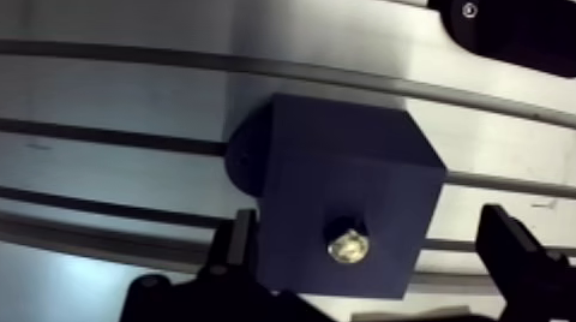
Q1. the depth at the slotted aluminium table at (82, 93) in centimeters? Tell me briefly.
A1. Looks like 23.9 centimetres.

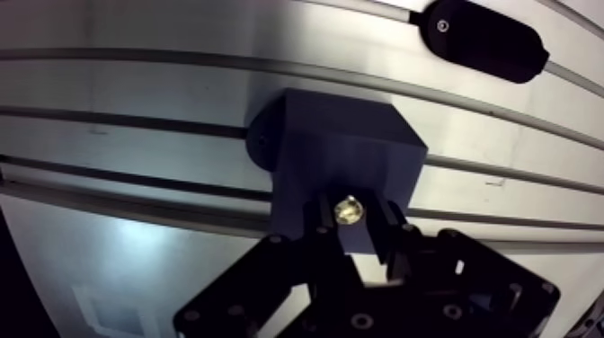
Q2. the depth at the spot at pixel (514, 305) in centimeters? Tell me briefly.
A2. Looks like 9.4 centimetres.

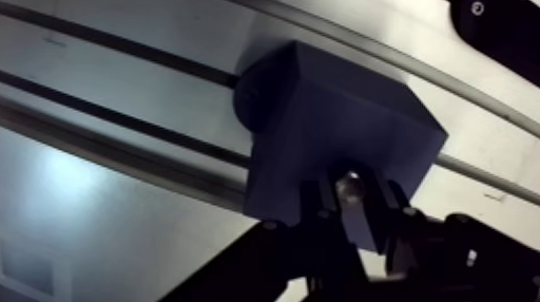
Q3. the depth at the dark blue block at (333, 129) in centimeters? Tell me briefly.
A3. Looks like 17.2 centimetres.

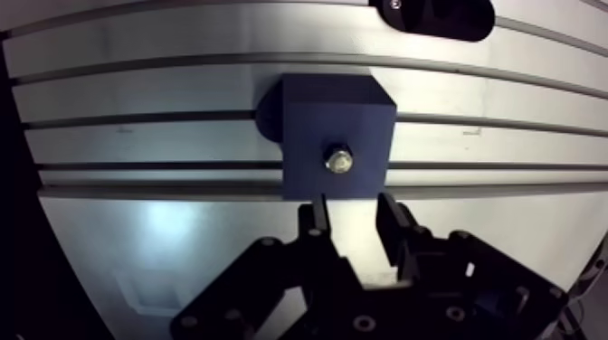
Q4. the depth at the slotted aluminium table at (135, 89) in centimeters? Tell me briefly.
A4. Looks like 27.3 centimetres.

